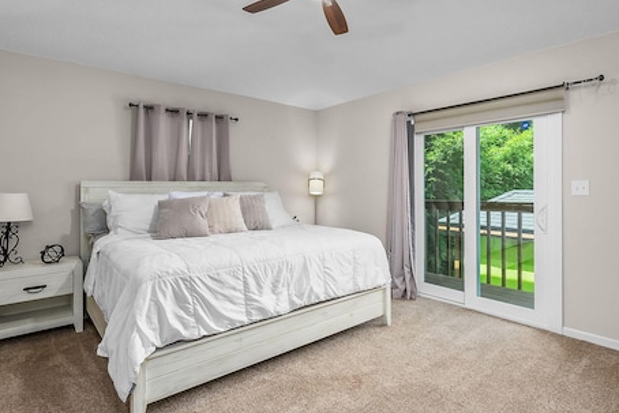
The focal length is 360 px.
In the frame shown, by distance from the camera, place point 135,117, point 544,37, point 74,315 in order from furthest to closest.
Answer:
point 135,117, point 74,315, point 544,37

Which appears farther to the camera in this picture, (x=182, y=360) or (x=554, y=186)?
(x=554, y=186)

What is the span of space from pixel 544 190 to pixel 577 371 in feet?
4.60

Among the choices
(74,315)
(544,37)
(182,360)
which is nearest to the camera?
(182,360)

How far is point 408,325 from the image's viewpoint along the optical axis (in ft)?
10.3

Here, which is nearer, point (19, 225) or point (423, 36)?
point (423, 36)

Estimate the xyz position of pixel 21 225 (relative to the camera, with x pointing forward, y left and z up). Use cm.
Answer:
(342, 241, -15)

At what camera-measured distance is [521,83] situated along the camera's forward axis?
116 inches

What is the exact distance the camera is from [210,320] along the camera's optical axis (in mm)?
2176

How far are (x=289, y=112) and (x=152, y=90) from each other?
5.57 feet

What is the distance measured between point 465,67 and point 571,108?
1.05m

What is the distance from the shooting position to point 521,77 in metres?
2.95

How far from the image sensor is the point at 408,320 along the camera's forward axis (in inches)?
127

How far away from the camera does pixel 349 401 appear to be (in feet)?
6.78

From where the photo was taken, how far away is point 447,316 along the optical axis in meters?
3.28

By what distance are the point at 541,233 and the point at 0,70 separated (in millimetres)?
4716

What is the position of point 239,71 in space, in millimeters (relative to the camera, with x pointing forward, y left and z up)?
(3668, 670, 1346)

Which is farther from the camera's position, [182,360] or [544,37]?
[544,37]

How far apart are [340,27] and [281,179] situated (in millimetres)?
2926

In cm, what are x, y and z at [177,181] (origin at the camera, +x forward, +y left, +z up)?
(402, 135, 27)

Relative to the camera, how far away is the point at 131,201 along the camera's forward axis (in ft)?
11.2

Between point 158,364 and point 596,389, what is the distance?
2.48 meters

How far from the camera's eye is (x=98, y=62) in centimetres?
352
